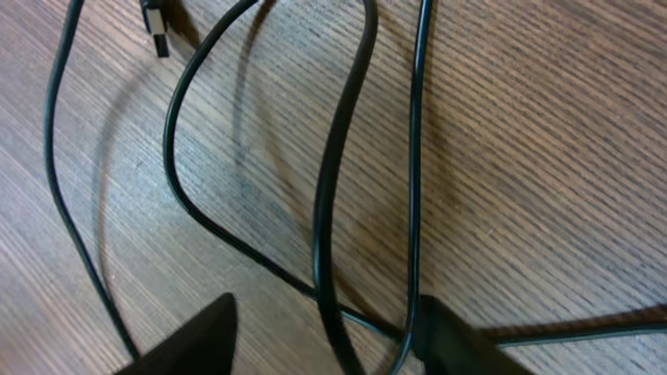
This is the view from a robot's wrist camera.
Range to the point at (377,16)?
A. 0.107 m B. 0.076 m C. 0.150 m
A

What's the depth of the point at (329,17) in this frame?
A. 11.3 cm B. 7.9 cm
A

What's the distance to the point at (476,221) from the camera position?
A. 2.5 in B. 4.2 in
B

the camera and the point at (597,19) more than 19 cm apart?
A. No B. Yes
A

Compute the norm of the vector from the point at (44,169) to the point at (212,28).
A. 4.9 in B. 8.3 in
A

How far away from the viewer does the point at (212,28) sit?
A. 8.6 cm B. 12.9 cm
B

